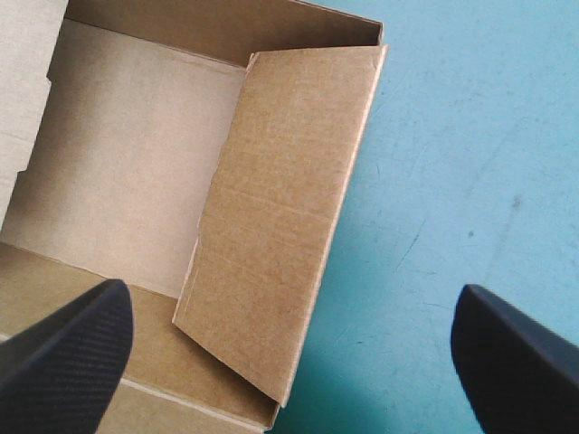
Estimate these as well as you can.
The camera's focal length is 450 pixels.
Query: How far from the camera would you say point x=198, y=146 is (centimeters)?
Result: roughly 33.2 centimeters
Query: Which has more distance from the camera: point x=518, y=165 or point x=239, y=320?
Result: point x=518, y=165
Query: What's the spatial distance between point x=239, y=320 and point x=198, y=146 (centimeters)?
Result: roughly 15.2 centimeters
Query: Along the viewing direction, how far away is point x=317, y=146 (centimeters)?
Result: roughly 21.7 centimeters
